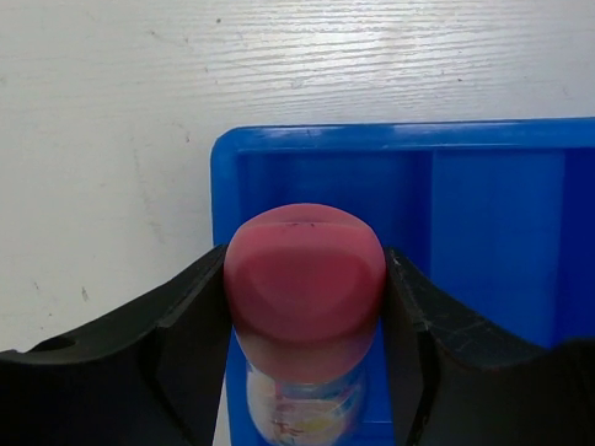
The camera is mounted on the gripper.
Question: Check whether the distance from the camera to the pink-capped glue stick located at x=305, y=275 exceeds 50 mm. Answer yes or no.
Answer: yes

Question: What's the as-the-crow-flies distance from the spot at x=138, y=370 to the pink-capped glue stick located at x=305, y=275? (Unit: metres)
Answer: About 0.058 m.

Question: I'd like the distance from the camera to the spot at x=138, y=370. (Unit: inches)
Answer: It's 2.9 in away.

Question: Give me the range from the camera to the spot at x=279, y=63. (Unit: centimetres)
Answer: Somewhere near 26.1 cm.

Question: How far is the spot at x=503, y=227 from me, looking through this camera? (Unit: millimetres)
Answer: It's roughly 265 mm from the lens.

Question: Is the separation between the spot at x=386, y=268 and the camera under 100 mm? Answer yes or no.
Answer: no

